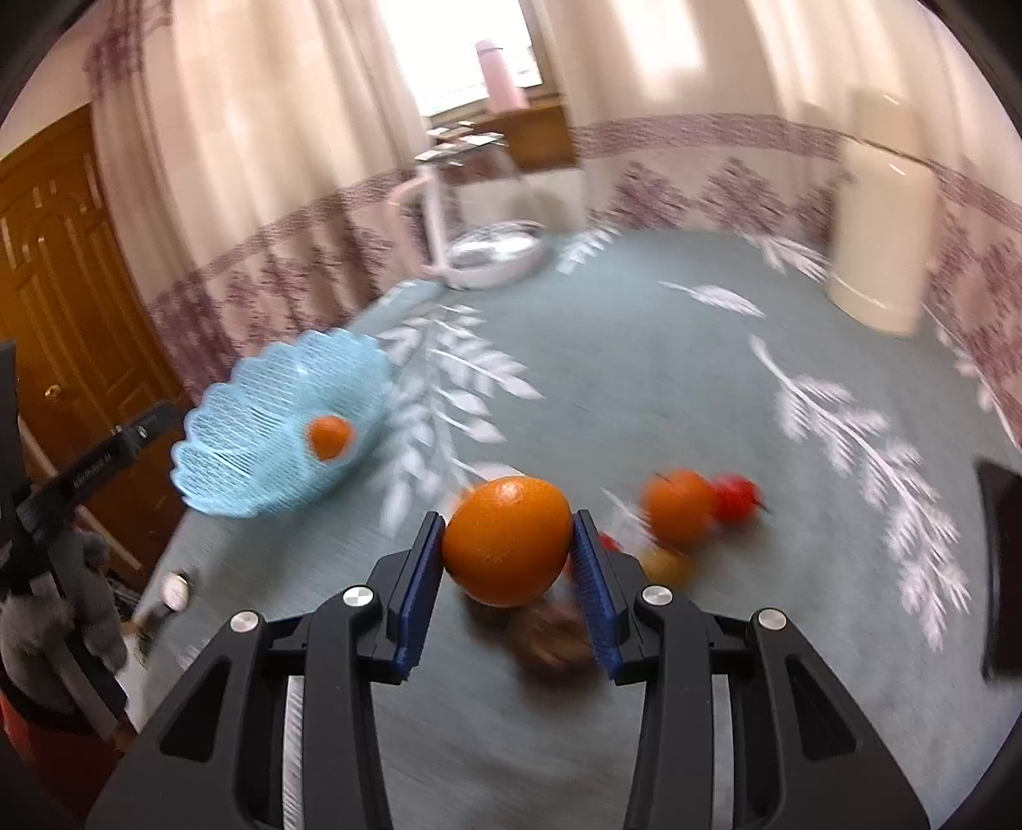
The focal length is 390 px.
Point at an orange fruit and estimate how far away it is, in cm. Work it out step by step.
Position in the image: (509, 534)
Endpoints: (448, 524), (567, 556)
Size in the image = sqrt((567 - 448)^2 + (556 - 524)^2) = 123 px
Actual size: about 3.5 cm
Distance from the camera = focal length * actual size / size in the image = 390 * 3.5 / 123 = 11.1 cm
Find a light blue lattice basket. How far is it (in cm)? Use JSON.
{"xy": [243, 459], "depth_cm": 31.4}
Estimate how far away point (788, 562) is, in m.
0.16
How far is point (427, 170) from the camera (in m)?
0.40
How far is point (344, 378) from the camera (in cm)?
35.3
